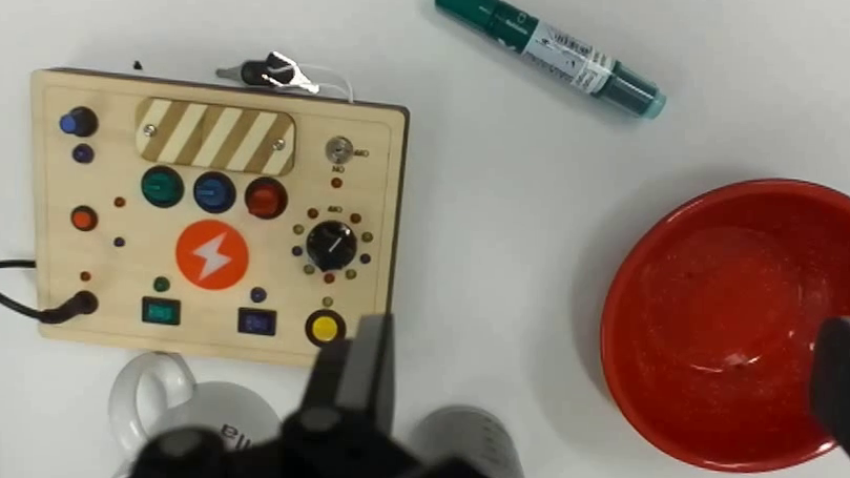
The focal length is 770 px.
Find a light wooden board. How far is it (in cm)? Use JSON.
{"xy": [124, 269], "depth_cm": 42.2}
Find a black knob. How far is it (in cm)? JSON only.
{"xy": [330, 243], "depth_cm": 40.6}
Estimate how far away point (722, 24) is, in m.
0.41
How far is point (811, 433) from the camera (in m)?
0.42
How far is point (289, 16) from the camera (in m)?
0.41
